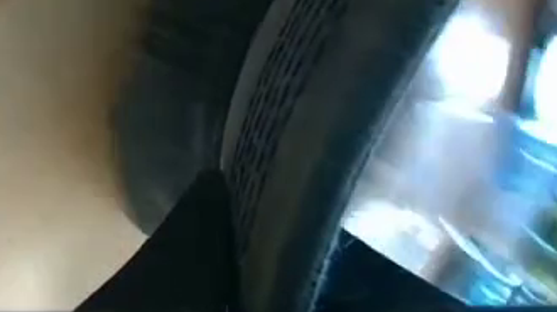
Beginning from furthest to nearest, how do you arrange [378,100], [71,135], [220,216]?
[71,135] > [220,216] > [378,100]

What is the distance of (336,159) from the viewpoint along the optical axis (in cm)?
6.6

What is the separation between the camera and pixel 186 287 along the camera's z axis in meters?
0.063

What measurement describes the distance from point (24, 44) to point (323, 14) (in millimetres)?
109

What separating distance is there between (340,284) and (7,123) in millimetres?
129

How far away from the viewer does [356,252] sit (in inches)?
2.95

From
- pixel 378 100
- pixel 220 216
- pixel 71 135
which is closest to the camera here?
pixel 378 100

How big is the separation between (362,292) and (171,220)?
3.0 cm

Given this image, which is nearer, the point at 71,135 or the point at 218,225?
the point at 218,225

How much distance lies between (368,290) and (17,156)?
0.137 metres

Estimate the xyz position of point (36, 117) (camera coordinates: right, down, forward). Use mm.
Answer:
(-77, -12, 164)

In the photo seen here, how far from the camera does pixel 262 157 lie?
0.261 feet

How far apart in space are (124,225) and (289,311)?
6.44 inches

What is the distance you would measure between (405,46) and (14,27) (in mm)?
124

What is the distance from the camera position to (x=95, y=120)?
0.184 metres

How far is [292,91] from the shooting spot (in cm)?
7.7

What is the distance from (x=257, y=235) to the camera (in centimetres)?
7.5

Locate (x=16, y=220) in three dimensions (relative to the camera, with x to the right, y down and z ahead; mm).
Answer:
(-88, 22, 176)

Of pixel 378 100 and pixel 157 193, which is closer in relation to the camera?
pixel 378 100

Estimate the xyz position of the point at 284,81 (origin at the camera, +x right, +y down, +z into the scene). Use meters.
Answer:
(0.001, -0.011, 0.081)

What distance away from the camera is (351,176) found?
65 millimetres

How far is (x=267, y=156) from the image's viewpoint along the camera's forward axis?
7.8cm
